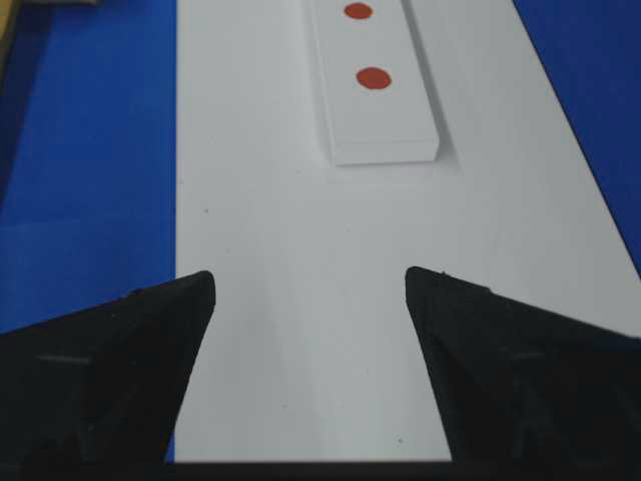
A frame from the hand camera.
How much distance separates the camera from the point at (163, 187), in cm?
35.3 centimeters
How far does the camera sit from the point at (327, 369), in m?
0.292 meters
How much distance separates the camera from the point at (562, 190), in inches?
13.8 inches
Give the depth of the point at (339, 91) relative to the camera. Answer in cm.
36.5 centimeters
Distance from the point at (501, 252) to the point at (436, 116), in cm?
9.8 centimeters
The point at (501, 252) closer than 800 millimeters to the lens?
yes
